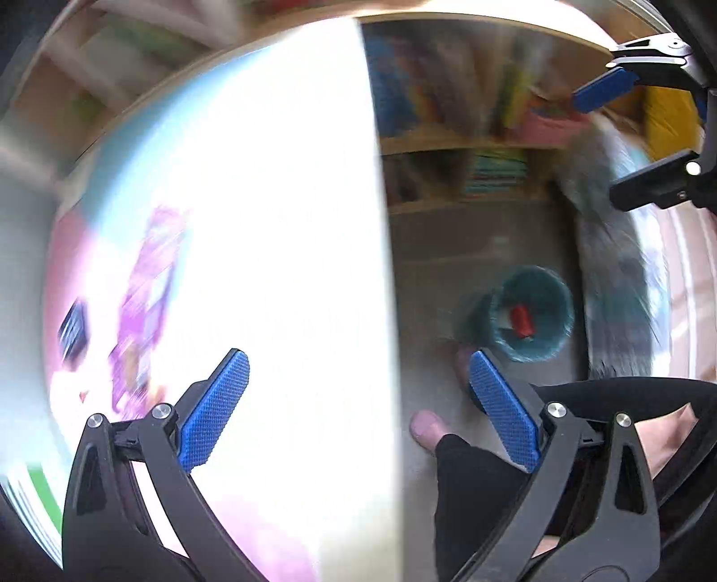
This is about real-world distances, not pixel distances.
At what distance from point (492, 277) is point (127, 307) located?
0.919 meters

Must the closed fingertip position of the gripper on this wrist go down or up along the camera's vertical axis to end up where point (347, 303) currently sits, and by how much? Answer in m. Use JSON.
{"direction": "up", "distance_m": 0.021}

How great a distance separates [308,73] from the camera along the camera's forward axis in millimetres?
209

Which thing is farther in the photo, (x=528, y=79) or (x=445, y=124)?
(x=445, y=124)

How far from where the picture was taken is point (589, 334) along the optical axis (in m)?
0.626

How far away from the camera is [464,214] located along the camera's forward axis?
34.86 inches

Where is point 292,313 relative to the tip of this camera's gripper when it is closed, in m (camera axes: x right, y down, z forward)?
(-0.042, -0.014, 0.038)

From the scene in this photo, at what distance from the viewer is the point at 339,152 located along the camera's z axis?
184mm

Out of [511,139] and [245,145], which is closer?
[245,145]

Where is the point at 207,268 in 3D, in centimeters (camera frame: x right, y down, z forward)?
(-11.5, -0.9, 18.6)

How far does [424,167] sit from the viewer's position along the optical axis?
87.0 cm

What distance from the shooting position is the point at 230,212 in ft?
0.624

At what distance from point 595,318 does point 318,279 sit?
85.8 centimetres

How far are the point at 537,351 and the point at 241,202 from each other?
71.2cm

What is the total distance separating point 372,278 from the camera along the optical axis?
0.165 meters

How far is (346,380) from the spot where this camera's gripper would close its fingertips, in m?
0.036

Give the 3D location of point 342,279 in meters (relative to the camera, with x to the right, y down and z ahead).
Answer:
(-0.011, -0.001, 0.167)

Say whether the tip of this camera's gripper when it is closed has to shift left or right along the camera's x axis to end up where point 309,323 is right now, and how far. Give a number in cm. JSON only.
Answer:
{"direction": "left", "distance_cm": 3.0}

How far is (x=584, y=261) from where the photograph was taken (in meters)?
0.631

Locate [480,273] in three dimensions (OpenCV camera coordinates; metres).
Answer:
(0.396, -0.024, 0.846)

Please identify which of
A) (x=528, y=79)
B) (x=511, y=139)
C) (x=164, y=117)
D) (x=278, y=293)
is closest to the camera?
(x=278, y=293)

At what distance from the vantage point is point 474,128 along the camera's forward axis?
0.473 metres

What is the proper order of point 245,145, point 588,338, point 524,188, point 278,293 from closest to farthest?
point 278,293 < point 245,145 < point 588,338 < point 524,188

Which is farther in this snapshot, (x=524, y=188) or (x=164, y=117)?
(x=524, y=188)

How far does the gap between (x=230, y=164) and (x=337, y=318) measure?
0.519ft

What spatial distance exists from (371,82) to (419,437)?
94.9 centimetres

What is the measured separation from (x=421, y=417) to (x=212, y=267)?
0.806 m
